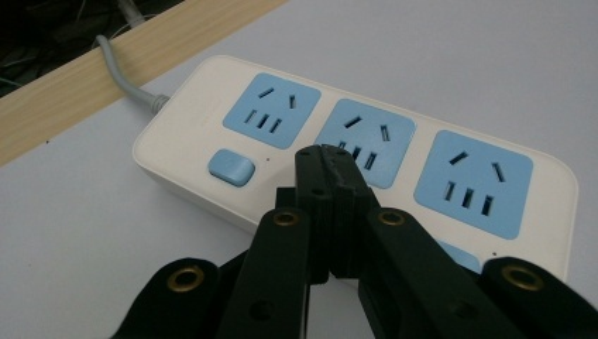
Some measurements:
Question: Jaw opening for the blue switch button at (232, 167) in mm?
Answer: 12

